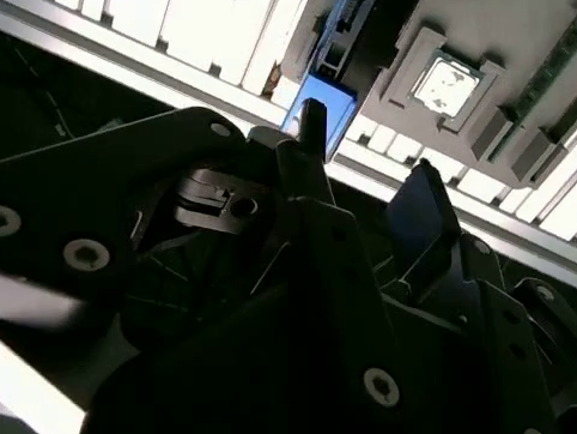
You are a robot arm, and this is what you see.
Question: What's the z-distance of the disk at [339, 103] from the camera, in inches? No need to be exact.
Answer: 7

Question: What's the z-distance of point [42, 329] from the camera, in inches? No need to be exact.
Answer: 3

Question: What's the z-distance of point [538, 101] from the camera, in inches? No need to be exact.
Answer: 11

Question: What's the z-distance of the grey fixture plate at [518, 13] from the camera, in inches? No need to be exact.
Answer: 11

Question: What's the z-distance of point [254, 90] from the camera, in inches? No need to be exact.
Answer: 13

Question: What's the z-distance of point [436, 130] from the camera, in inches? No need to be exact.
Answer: 13

